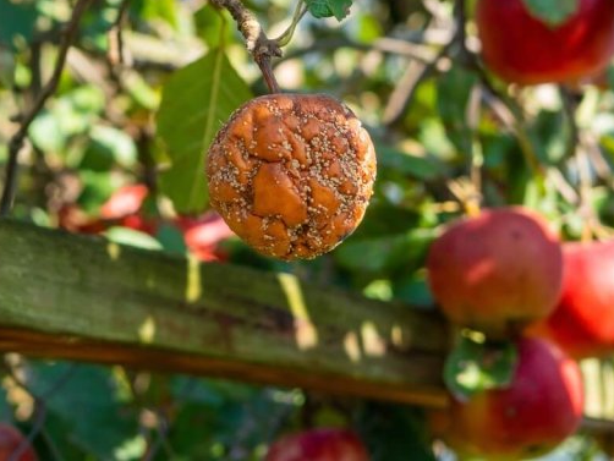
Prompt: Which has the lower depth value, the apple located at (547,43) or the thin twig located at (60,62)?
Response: The thin twig.

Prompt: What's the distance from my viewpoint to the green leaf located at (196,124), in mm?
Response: 914 millimetres.

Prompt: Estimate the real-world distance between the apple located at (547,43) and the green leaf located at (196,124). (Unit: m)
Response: 0.298 metres.

